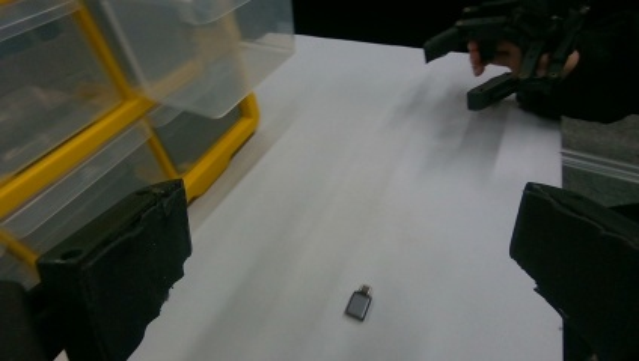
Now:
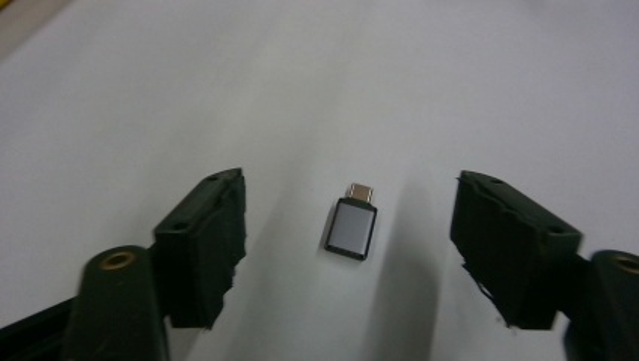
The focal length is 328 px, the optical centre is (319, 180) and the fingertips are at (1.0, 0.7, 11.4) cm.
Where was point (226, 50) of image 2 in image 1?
[307, 210]
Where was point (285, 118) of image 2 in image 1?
[333, 248]
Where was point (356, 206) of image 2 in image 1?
[361, 295]
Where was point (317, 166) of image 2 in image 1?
[346, 274]
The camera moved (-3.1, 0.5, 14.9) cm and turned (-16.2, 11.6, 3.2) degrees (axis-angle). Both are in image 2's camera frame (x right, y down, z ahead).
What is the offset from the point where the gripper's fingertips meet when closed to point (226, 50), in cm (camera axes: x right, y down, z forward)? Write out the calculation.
In image 1: (307, 210)
Lens distortion: small
Without the rotation = (307, 210) rotated by (16.2, -11.6, -3.2) degrees = (237, 118)
Disparity in y = 118 - 50 = 68 px
Pixels from centre = 118 - 180 = -62 px
Depth = (focal length * move down - pixels from centre * move ahead) / disparity = (328 * 0.5 - (-62) * 14.9) / 68 = (164 - (-923.8)) / 68 = 1087.8 / 68 = 16.0 cm
Right of the camera = (x - centre x) * depth / focal length = (226 - 319) * 16.0 / 328 = -4.5 cm
Down from the camera = (y - centre y) * depth / focal length = (50 - 180) * 16.0 / 328 = -6.3 cm
From the fingertips = (right, down, depth) - fingertips = (-4.5, -6.3, 16.0) - (1.0, 0.7, 11.4) = (-5.5, -7.0, 4.6) cm
Would closing now pinch that exact spot? no
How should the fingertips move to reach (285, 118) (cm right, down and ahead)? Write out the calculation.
In image 1: (333, 248)
Lens distortion: small
Without the rotation = (333, 248) rotated by (16.2, -11.6, -3.2) degrees = (267, 155)
Disparity in y = 155 - 118 = 37 px
Pixels from centre = 155 - 180 = -25 px
Depth = (focal length * move down - pixels from centre * move ahead) / disparity = (328 * 0.5 - (-25) * 14.9) / 37 = (164 - (-372.5)) / 37 = 536.5 / 37 = 14.5 cm
Right of the camera = (x - centre x) * depth / focal length = (285 - 319) * 14.5 / 328 = -1.5 cm
Down from the camera = (y - centre y) * depth / focal length = (118 - 180) * 14.5 / 328 = -2.7 cm
From the fingertips = (right, down, depth) - fingertips = (-1.5, -2.7, 14.5) - (1.0, 0.7, 11.4) = (-2.5, -3.4, 3.1) cm
Would closing now pinch that exact spot? no
